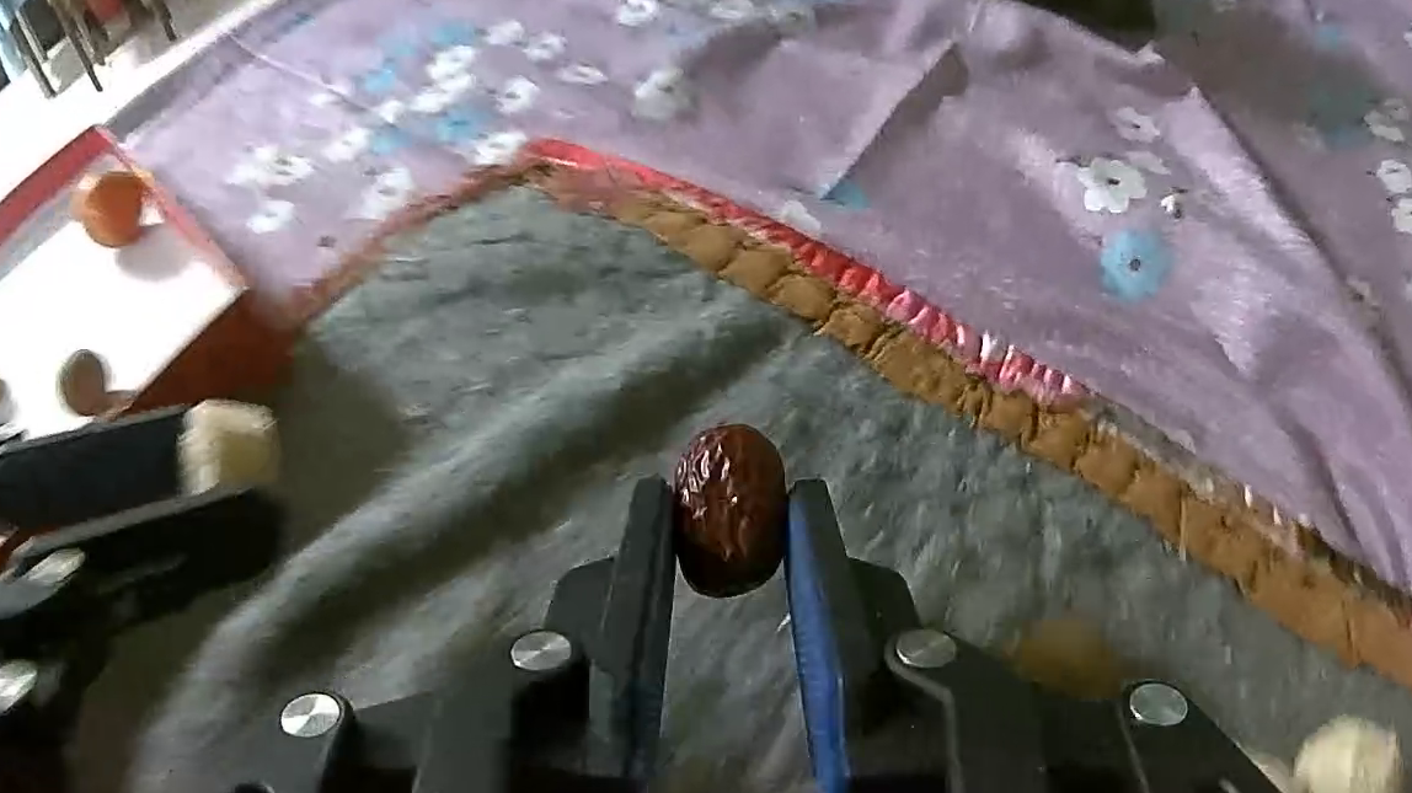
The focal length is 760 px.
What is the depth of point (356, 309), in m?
0.216
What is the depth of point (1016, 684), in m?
0.071
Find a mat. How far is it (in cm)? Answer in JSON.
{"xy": [524, 326], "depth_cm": 20.5}
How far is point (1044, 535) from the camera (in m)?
0.151
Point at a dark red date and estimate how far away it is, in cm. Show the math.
Location: (729, 507)
Edge pixels: (725, 423), (736, 596)
Size in pixels = √((736 - 725)² + (596 - 423)²) = 173 px
Real size ≈ 2.8 cm
Distance = focal length × real size / size in pixels = 760 × 2.8 / 173 = 12.3 cm
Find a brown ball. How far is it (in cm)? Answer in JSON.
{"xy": [1065, 652], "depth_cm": 13.5}
